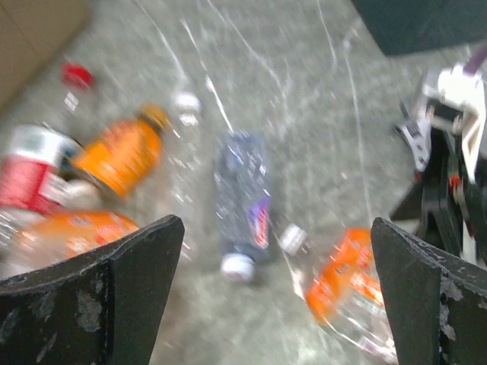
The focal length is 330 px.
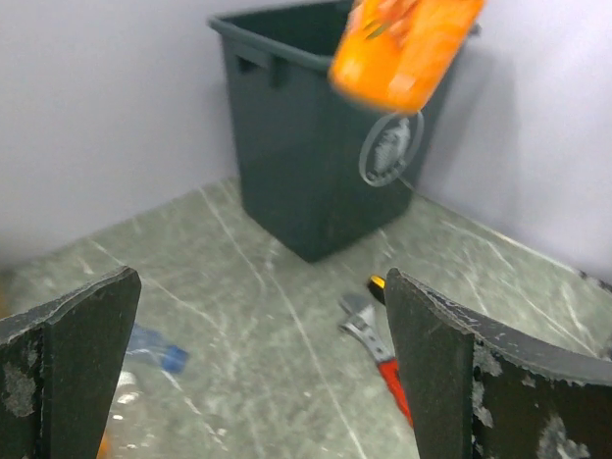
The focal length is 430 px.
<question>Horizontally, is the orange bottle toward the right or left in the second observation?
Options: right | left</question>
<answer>right</answer>
